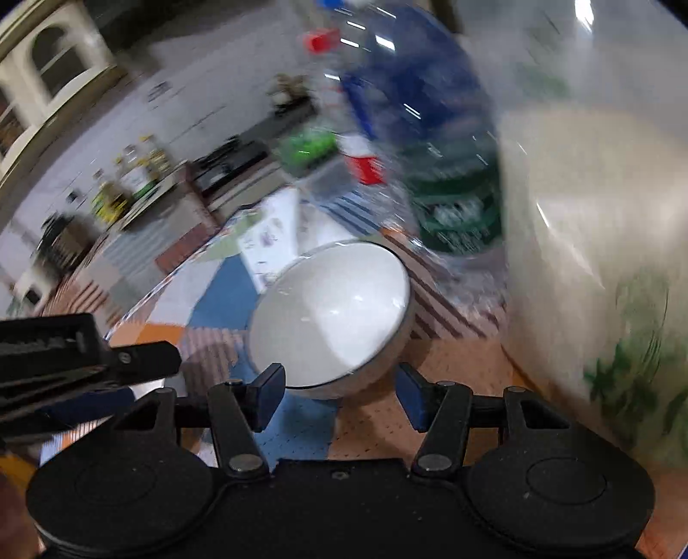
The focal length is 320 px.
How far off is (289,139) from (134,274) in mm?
1083

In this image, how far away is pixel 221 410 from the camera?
0.079m

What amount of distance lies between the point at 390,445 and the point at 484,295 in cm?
11.5

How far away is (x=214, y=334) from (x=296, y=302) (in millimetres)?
142

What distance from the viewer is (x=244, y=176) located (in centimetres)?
115.3

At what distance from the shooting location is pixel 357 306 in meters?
0.235

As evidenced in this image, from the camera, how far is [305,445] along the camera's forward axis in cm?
21.0

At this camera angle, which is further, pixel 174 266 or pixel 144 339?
pixel 174 266

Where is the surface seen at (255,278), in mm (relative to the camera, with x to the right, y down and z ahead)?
(-74, -19, 278)

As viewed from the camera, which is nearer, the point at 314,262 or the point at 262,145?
the point at 314,262

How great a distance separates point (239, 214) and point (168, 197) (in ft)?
2.409

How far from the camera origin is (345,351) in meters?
0.234

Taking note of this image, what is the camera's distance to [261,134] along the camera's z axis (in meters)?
1.177

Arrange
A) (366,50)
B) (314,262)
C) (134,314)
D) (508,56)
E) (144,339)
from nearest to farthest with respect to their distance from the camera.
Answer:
(508,56) < (366,50) < (314,262) < (144,339) < (134,314)

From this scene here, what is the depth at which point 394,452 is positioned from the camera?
0.595ft

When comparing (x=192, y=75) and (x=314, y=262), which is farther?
(x=192, y=75)

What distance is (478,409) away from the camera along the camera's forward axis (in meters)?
0.086

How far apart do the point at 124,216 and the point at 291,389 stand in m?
1.487

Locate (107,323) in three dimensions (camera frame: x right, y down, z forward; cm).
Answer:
(-101.4, 10.0, 114.0)

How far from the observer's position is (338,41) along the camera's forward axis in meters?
0.165

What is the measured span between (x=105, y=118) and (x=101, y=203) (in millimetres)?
427

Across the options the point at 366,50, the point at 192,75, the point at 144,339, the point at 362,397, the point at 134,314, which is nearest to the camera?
the point at 366,50

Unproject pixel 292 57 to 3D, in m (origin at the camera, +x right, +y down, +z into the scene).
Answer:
(-0.233, -1.216, 1.259)
